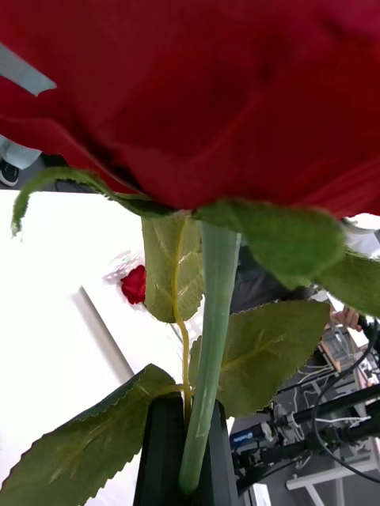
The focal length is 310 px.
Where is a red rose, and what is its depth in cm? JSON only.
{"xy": [134, 287], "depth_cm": 70.2}
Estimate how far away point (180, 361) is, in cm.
75.4
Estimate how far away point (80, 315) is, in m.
0.59
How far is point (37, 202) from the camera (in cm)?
65.5
